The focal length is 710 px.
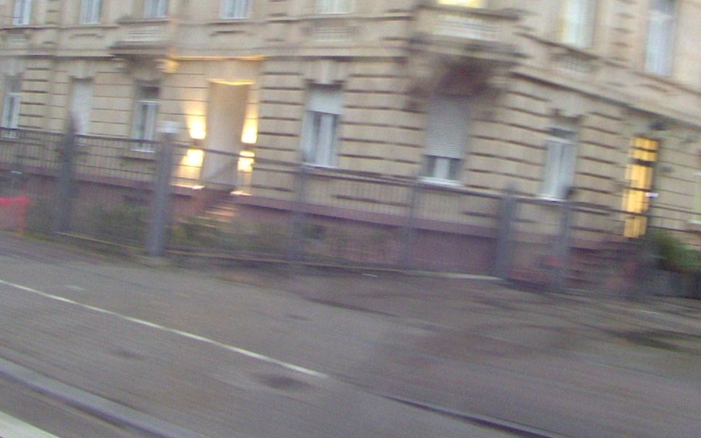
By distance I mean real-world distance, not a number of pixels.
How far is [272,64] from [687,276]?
37.2 feet

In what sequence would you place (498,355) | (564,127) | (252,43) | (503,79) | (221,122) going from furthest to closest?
(221,122) > (252,43) > (564,127) > (503,79) > (498,355)

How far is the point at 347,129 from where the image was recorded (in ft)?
54.3

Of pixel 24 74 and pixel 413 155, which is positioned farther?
pixel 24 74

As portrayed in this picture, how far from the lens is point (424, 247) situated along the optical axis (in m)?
16.1

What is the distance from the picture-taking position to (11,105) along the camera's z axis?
78.8ft

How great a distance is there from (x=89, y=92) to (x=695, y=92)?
59.0ft

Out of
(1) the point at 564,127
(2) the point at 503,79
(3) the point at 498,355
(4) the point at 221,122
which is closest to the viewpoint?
(3) the point at 498,355

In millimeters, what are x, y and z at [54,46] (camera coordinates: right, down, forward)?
(-9445, -5268, 22328)

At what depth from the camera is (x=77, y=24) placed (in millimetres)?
22092

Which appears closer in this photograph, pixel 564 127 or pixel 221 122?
pixel 564 127

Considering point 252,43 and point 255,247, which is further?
point 252,43

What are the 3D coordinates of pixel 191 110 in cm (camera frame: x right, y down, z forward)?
(-439, -288, 1938)

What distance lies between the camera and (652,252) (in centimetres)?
1512

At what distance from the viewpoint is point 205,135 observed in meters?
19.2

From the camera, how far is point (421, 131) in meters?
16.0

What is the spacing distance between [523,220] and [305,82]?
6142 mm

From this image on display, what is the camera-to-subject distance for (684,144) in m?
19.6

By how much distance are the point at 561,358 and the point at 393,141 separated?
28.8 ft

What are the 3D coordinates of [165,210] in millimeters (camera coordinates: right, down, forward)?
(-3052, -142, 11617)

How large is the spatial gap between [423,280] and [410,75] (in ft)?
15.4

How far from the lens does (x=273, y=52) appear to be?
57.7 feet

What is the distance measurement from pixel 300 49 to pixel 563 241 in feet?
25.0
